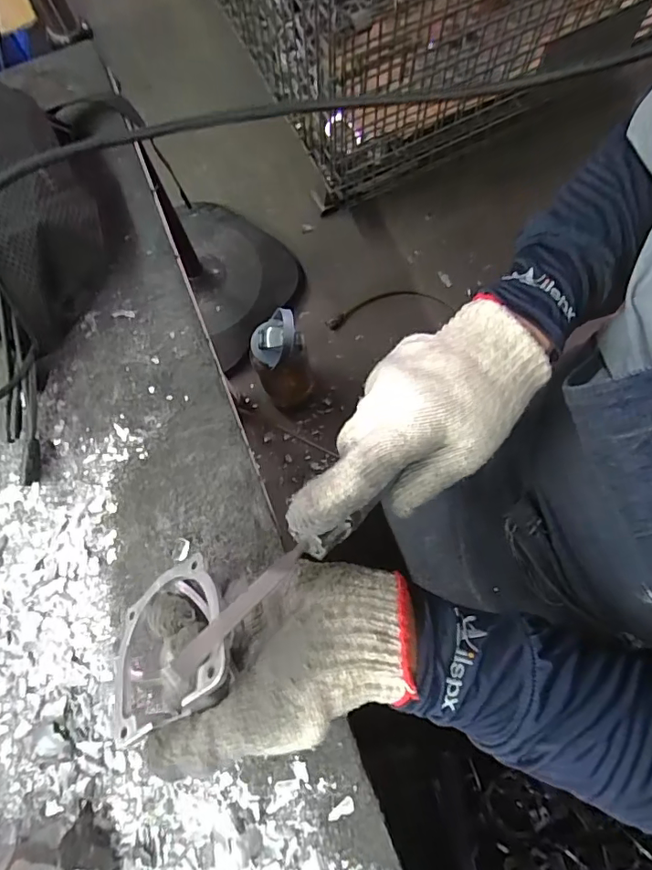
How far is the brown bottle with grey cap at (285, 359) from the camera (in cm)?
105.5
